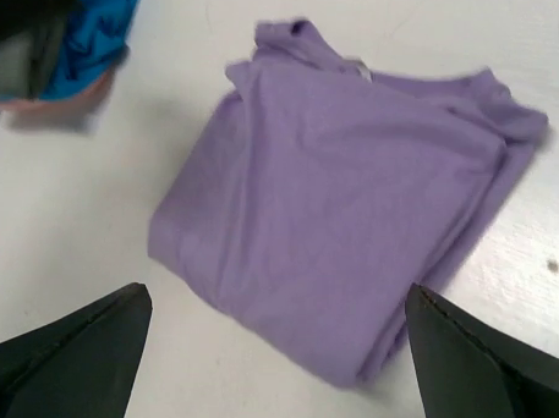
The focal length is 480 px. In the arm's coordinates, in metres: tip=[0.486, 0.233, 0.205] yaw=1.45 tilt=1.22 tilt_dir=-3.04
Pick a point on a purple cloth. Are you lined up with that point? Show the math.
Purple cloth: at (336, 186)
Going straight down, the gripper lands at: (438, 337)
Error right in the picture: about -0.056 m
Error up in the picture: about 0.103 m
Picture right, in the arm's axes = (cos(yaw), sin(yaw)) = (cos(1.45), sin(1.45)) = (0.121, 0.993)
Picture up, in the arm's axes = (-sin(yaw), cos(yaw)) = (-0.993, 0.121)
Move = error right * picture right + error up * picture up = -0.056 * (0.121, 0.993) + 0.103 * (-0.993, 0.121) = (-0.109, -0.043) m
New position = tip + move = (0.486, 0.233) + (-0.109, -0.043) = (0.377, 0.190) m
Length of the move = sqrt((-0.109)^2 + (-0.043)^2) = 0.117 m
Lined up (within 0.02 m)? 0.117 >= 0.02, so no
